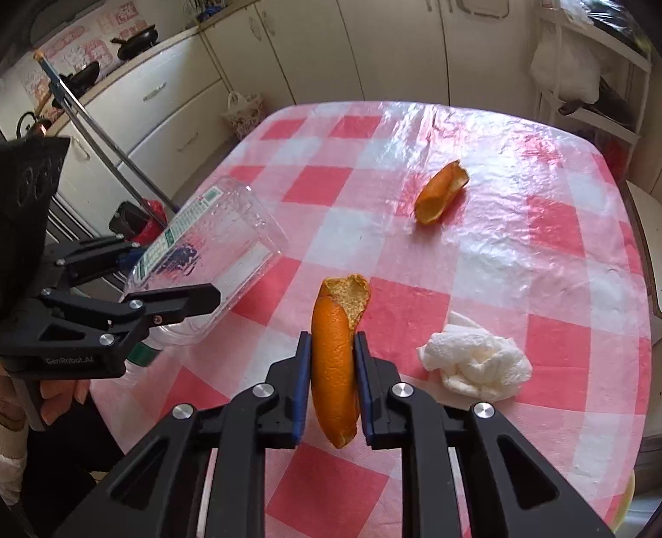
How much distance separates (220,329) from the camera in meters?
0.183

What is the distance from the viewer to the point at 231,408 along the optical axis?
0.068 meters

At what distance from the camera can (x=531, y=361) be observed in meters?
0.115

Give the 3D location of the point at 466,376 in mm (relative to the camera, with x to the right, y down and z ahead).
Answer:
(71, 55, 117)

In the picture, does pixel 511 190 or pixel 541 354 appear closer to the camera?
pixel 541 354

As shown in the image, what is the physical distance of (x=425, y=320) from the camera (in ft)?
0.493

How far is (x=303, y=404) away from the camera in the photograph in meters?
0.079

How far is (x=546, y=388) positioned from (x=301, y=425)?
0.138 m

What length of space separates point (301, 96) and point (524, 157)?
1.200 meters

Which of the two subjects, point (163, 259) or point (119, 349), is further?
point (163, 259)

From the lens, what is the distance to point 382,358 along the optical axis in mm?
145

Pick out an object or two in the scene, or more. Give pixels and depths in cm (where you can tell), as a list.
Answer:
- crumpled white tissue (475, 362): 11.5 cm
- white rack (611, 126)
- desk (548, 169): 18.3 cm
- bottle (213, 246): 13.2 cm

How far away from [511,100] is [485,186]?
89.2 centimetres

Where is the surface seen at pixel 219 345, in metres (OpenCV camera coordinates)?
(-0.082, 0.055, 0.176)

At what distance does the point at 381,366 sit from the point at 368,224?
131 mm

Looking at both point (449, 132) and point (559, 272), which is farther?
point (449, 132)

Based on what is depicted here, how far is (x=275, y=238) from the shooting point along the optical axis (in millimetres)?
146

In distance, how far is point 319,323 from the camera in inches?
4.59
